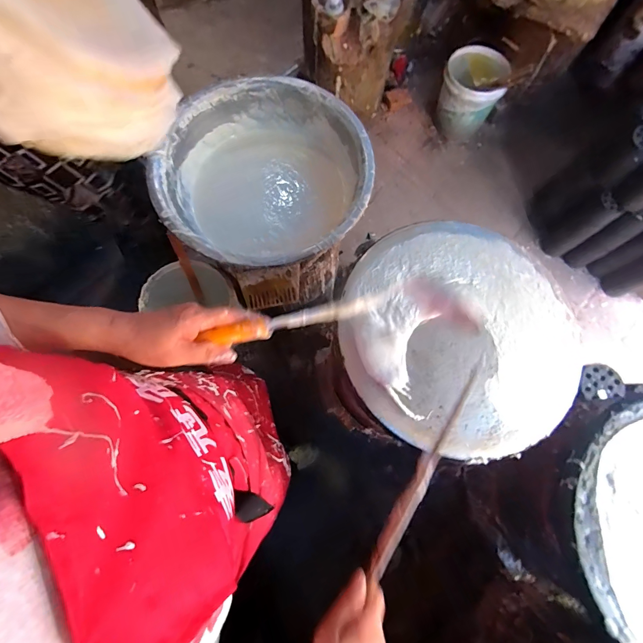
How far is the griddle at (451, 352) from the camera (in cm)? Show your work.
Edge pixels: (338, 342), (581, 342)
True size ≈ 36.8 cm
Size in the image = 581 - 338 = 243 px
Focal length ≈ 350 px
Depth = focal length × true size / size in the image = 350 × 36.8 / 243 = 53.0 cm
